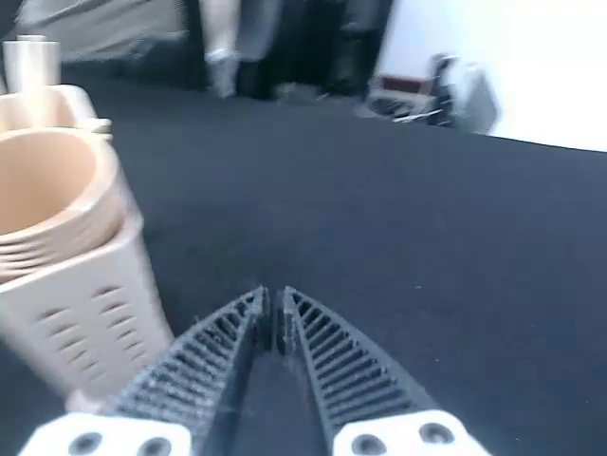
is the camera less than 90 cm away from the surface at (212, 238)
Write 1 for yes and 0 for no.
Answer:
1
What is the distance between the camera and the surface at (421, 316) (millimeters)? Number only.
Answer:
354
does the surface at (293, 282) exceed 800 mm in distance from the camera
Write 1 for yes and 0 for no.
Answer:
0
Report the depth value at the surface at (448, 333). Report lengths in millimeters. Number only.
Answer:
347
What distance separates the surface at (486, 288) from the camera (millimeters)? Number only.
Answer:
375
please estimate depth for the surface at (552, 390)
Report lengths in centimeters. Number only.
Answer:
32.4
